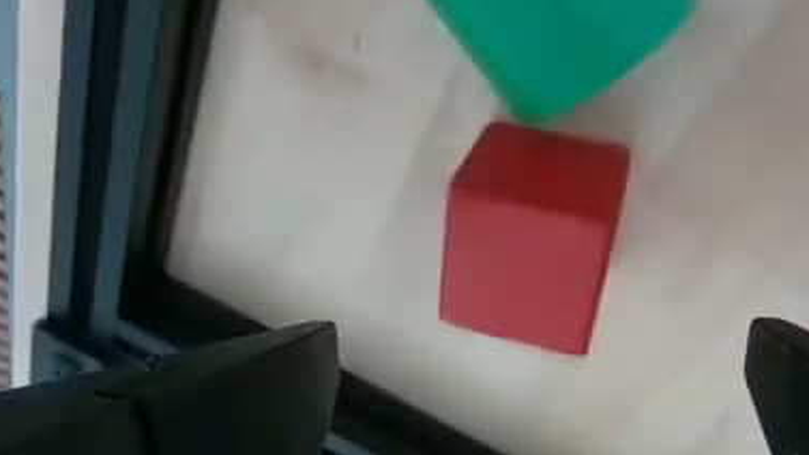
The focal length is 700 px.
- depth of the red block: 12.0cm
- breadth of the red block: 2.9cm
